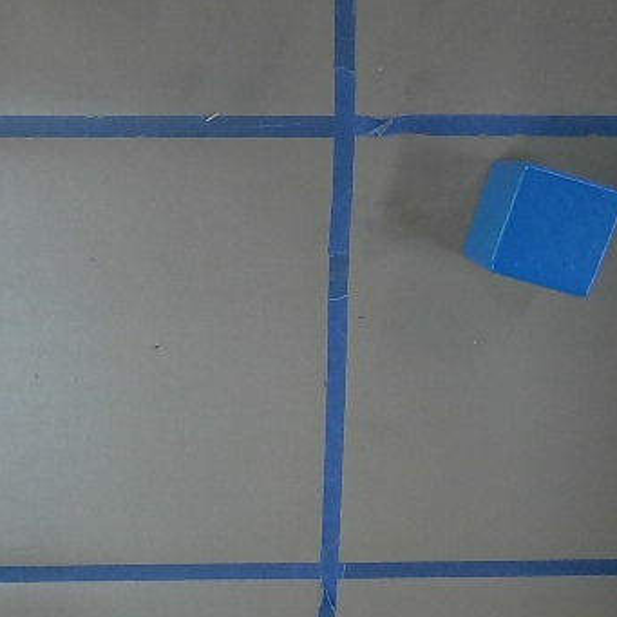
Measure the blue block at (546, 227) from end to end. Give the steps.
Real size ~ 6.4 cm
Edge pixels: (477, 206), (609, 247)
Size in pixels = sqrt((609 - 477)**2 + (247 - 206)**2) = 138 px
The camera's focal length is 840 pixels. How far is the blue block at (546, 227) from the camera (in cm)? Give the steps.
Distance from the camera = focal length * real size / size in pixels = 840 * 6.4 / 138 = 39.0 cm
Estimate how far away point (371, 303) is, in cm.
43.0
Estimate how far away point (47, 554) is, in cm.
46.4
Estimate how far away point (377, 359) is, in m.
0.44
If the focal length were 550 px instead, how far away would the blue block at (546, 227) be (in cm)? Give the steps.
Distance from the camera = focal length * real size / size in pixels = 550 * 6.4 / 138 = 25.5 cm
